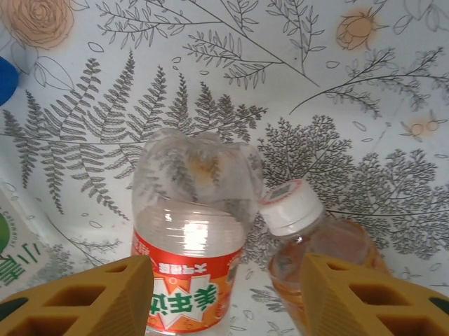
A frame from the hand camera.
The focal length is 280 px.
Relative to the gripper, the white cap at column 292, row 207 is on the right.
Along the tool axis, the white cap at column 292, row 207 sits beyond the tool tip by 4.1 centimeters.
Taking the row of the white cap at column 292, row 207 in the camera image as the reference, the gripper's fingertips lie below it.
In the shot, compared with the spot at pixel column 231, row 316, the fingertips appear higher.
